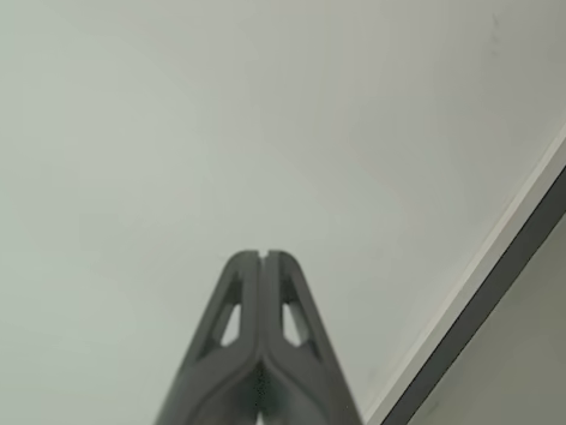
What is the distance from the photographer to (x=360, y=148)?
26.67 inches

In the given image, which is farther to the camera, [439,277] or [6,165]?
[439,277]

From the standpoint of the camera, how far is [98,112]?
0.633 m

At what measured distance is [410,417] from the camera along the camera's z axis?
0.904m

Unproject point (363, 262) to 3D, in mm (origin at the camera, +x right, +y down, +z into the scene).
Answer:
(103, 64, 757)

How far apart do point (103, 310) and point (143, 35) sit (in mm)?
361

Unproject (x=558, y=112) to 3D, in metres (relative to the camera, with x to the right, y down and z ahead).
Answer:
(0.313, -0.114, 0.677)

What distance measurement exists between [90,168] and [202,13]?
0.215m

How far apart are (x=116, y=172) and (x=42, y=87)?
119 millimetres

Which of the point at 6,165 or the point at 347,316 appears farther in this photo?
the point at 347,316

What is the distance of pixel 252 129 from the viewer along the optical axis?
65.7 cm

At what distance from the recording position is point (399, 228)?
0.735m

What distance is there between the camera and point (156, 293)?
754 mm

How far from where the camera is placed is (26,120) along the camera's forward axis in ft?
2.070

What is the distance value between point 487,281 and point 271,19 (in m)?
0.440

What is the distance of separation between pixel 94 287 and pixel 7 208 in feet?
0.472

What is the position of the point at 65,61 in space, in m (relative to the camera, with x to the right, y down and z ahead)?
(-0.225, -0.155, 0.604)

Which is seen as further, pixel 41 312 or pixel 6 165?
pixel 41 312

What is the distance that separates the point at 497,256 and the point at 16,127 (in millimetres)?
595

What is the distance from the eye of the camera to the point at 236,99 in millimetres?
639

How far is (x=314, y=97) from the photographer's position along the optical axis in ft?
2.114
